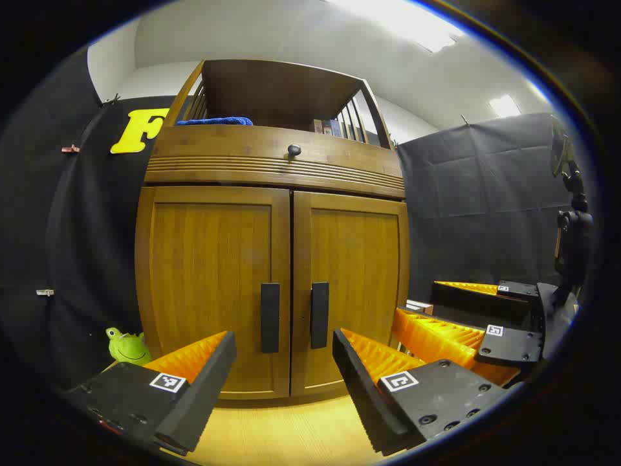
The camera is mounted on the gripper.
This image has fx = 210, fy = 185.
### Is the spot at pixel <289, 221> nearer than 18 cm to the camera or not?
no

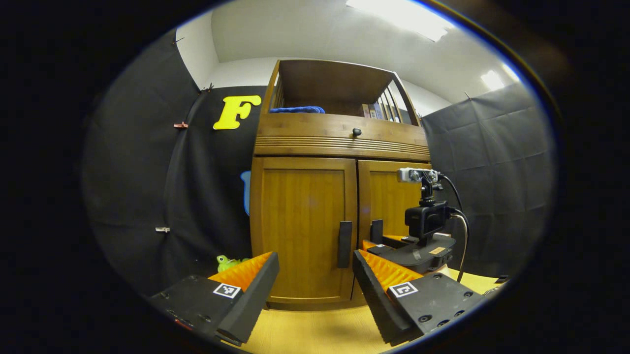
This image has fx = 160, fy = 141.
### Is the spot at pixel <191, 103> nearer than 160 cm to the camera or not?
yes

